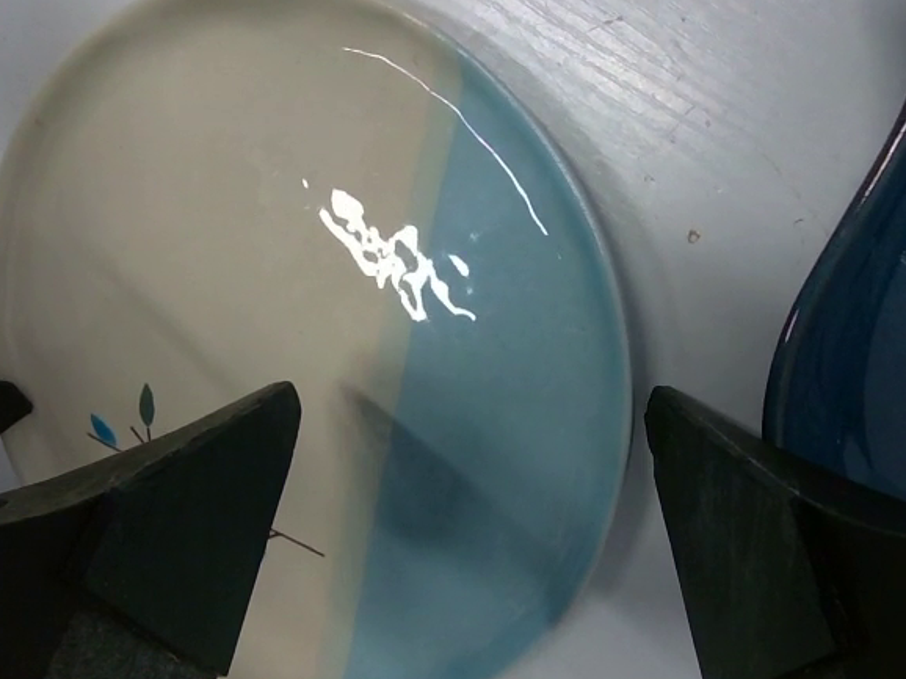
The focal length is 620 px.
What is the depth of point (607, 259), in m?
0.145
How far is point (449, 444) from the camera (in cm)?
16.7
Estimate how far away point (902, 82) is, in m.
0.122
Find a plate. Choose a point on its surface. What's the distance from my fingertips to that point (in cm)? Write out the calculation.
Where the fingertips would meet: at (470, 399), depth ≈ 14.9 cm
Plate: at (268, 184), depth ≈ 17.1 cm
Forward = object depth - fingertip depth = 17.1 - 14.9 = 2.2 cm
Right of the fingertips ≈ -5.7 cm
Down from the fingertips ≈ -5.7 cm
Straight-line distance = √(forward² + right² + down²) = √(2.2² + (-5.7)² + (-5.7)²) = 8.4 cm
